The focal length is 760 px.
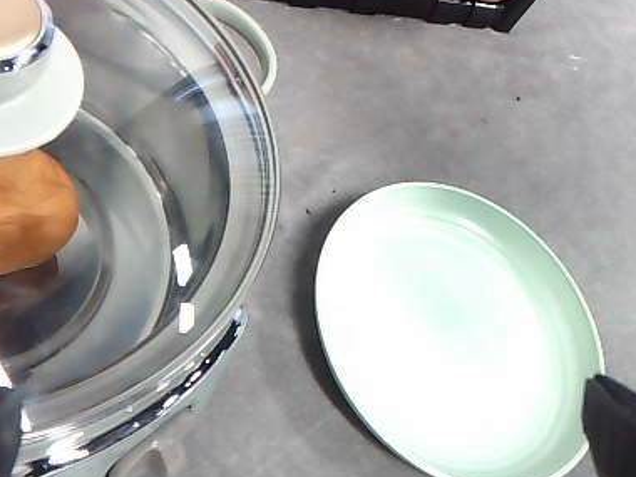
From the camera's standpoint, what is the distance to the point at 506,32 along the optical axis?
68.3 centimetres

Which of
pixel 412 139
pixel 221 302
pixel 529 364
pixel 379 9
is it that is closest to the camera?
pixel 221 302

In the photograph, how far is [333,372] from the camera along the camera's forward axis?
0.435 metres

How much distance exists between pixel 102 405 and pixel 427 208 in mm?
325

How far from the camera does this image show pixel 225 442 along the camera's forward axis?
1.313ft

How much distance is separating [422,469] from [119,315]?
18.3 centimetres

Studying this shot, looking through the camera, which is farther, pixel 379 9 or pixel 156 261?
pixel 379 9

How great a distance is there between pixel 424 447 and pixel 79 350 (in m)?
0.203

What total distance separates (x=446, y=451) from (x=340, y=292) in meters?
0.112

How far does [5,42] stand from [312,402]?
0.267 m

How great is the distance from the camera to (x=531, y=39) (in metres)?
0.694

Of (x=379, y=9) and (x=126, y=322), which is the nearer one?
(x=126, y=322)

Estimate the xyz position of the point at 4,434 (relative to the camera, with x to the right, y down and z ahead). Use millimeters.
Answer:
(-42, 26, 103)

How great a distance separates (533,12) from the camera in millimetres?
716

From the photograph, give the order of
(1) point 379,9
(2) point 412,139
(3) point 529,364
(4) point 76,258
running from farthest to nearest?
(1) point 379,9
(2) point 412,139
(3) point 529,364
(4) point 76,258

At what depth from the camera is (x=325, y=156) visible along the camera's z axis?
0.528 m

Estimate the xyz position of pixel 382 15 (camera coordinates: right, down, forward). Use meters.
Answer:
(0.054, -0.186, 0.628)

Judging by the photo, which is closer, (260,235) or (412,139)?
(260,235)

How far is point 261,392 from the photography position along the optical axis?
1.388 ft

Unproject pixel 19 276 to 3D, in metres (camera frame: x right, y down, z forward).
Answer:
(-0.142, 0.018, 0.363)

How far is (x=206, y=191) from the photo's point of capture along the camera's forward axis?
1.168 feet

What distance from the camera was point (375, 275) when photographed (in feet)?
1.613

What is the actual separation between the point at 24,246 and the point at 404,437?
0.236 m
